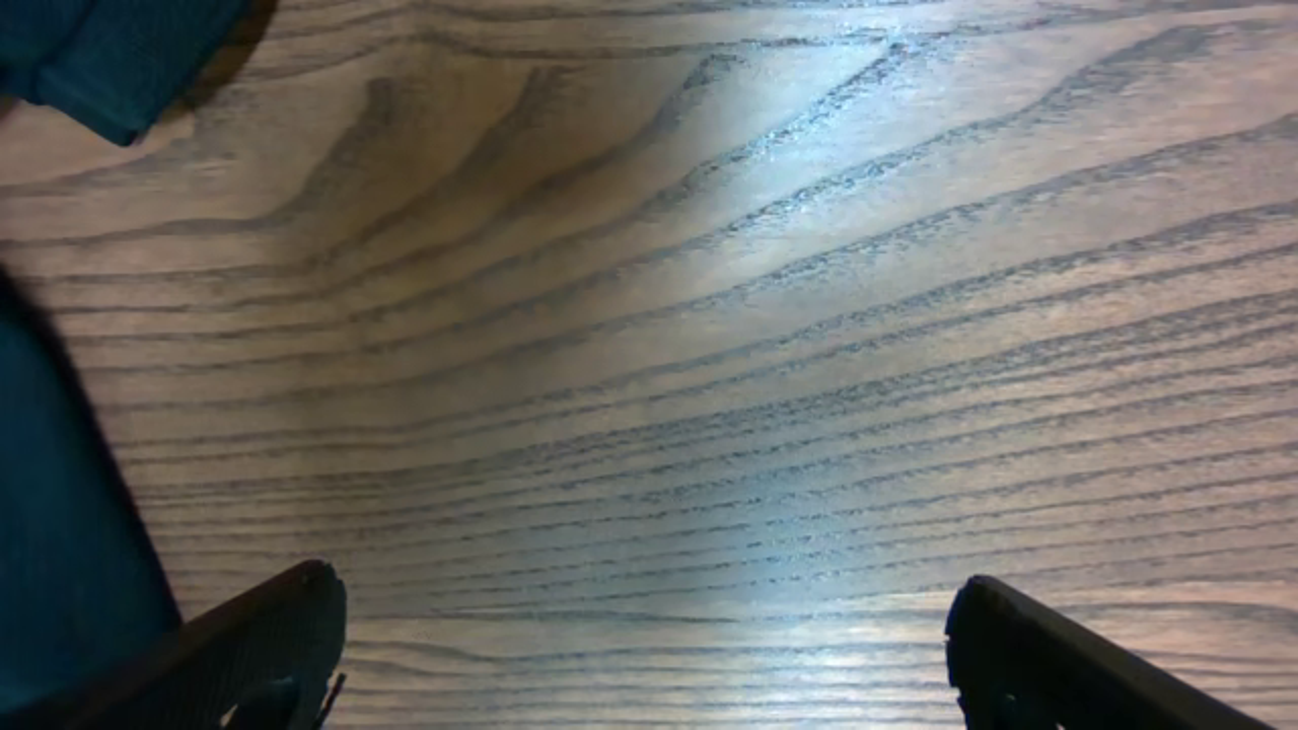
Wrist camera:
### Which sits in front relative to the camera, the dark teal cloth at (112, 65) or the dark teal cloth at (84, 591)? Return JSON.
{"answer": "dark teal cloth at (112, 65)"}

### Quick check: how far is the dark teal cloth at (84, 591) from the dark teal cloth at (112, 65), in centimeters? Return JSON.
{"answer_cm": 11.2}

